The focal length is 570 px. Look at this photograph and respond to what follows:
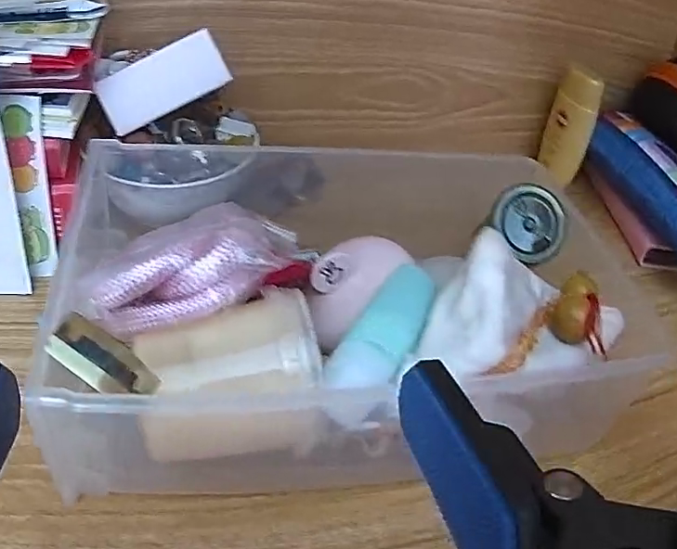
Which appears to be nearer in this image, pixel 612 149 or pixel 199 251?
pixel 199 251

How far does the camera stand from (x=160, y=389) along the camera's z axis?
189 mm

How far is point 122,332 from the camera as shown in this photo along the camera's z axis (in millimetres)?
200

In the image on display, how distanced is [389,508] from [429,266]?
0.12 meters

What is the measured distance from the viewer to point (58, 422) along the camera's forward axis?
0.16 metres

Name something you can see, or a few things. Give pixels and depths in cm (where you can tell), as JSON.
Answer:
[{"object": "clear plastic bin", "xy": [109, 477]}, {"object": "pink rope", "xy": [183, 259]}, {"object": "pink round toy", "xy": [355, 277], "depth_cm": 24.8}, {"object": "teal tube", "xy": [383, 333], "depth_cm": 21.7}]

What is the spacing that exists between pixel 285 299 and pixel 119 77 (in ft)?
0.53

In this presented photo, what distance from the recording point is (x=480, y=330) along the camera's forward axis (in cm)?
19.5

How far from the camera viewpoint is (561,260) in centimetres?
30.0

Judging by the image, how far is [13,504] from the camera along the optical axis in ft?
0.63

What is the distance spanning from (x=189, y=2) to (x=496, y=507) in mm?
342

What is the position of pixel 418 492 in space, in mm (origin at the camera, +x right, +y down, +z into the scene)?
(38, 95, 236)

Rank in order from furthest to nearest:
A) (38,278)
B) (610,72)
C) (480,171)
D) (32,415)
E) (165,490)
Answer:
(610,72) > (480,171) > (38,278) > (165,490) > (32,415)

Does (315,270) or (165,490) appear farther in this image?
(315,270)

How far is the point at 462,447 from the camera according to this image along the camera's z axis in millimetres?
91

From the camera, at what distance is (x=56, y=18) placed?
0.23 metres

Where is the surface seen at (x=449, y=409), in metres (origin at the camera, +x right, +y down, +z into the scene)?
(0.021, 0.024, 0.100)

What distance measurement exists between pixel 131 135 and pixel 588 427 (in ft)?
0.92
